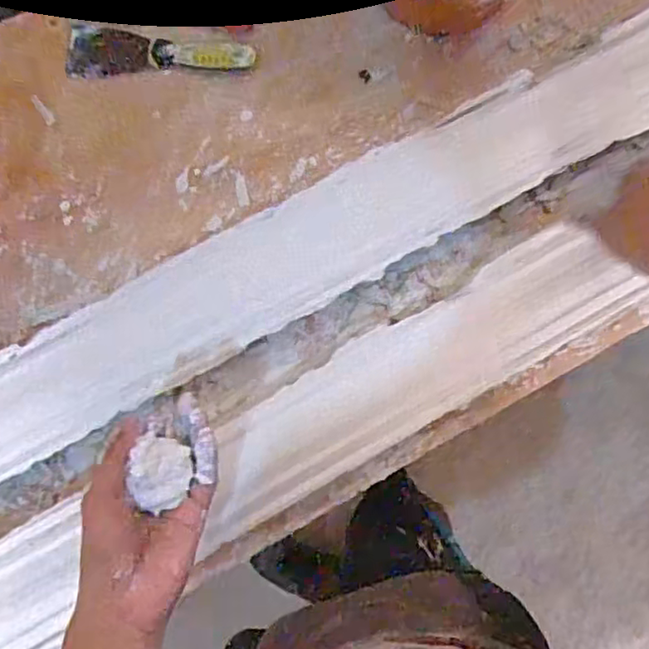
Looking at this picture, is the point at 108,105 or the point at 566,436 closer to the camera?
the point at 108,105

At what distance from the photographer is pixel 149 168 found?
0.651 metres

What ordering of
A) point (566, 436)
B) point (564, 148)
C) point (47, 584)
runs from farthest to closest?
point (566, 436), point (564, 148), point (47, 584)

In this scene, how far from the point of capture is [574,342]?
0.629m

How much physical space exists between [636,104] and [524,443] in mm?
1029

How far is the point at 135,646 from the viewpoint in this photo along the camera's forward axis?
0.403 meters

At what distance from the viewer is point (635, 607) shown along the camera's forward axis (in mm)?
1375

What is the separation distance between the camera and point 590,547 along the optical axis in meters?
1.407

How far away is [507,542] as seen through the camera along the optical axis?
4.830ft

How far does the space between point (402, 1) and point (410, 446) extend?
1.505 ft

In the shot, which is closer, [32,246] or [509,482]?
[32,246]

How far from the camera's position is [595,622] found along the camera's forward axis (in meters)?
1.409

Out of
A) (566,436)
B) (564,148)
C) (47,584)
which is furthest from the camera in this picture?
(566,436)

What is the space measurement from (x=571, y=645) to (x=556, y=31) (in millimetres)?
1308

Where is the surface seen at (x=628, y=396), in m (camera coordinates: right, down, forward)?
(0.689, 0.163, 1.436)

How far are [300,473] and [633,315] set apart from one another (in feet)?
1.233

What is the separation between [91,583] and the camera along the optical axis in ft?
1.355

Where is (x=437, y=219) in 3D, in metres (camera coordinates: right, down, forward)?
(0.109, -0.101, 0.608)

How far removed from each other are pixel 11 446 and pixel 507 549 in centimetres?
122.7

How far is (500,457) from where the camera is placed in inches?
58.97

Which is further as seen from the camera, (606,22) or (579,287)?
(606,22)

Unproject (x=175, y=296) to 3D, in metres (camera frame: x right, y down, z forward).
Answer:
(-0.136, -0.025, 0.579)

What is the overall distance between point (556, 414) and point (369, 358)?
107.1 centimetres
